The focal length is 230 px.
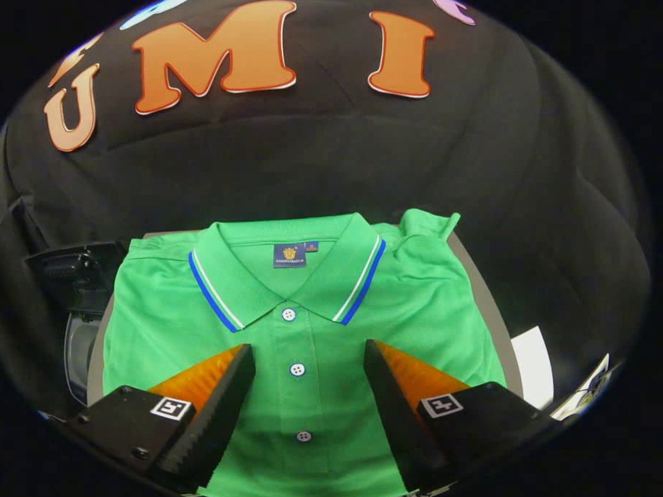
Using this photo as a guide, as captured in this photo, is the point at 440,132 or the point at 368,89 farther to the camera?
the point at 440,132

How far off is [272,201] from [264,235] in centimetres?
42.2

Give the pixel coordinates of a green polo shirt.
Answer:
[304, 327]

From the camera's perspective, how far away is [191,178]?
510 millimetres

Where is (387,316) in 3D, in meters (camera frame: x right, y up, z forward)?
(0.046, -0.062, 0.176)

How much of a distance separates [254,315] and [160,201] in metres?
0.613

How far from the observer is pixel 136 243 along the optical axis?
198 millimetres

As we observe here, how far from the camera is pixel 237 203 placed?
0.603 metres

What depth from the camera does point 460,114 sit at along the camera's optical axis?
451 mm

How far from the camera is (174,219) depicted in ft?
1.966

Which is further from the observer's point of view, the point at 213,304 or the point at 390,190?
the point at 390,190

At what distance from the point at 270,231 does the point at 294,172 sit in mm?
387

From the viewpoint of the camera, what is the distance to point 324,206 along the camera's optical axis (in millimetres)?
661

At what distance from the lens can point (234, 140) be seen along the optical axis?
45.8 cm

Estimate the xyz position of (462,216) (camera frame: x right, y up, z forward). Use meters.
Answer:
(0.483, 0.132, 0.751)

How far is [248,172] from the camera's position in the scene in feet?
1.755

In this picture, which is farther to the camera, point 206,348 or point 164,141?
point 164,141
